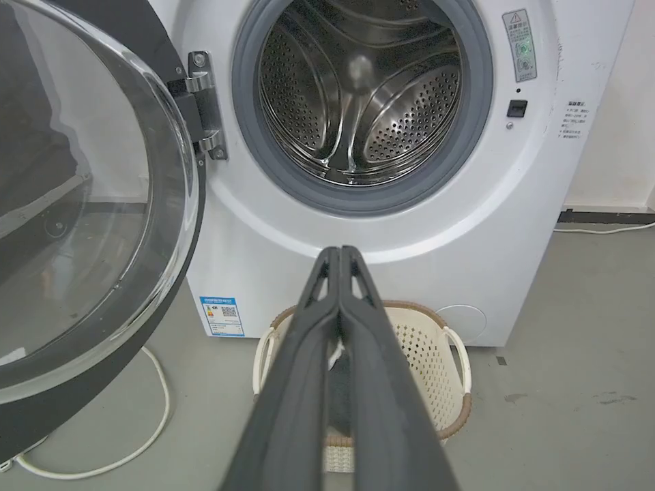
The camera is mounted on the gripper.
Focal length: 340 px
From this vantage point, how far off is pixel column 417, row 205?
Options: 73 cm | 50 cm
Answer:
50 cm
In terms of distance to the camera, which is greater: pixel column 559, row 342 or pixel column 641, row 140?
Options: pixel column 641, row 140 | pixel column 559, row 342
Answer:
pixel column 641, row 140
Which is more close to camera, pixel column 477, row 356 or pixel column 589, row 449?
Options: pixel column 477, row 356 | pixel column 589, row 449
Answer:
pixel column 589, row 449
How far from the camera would you say pixel column 202, row 417 is?
Options: 39 cm | 60 cm | 92 cm
Answer:
60 cm
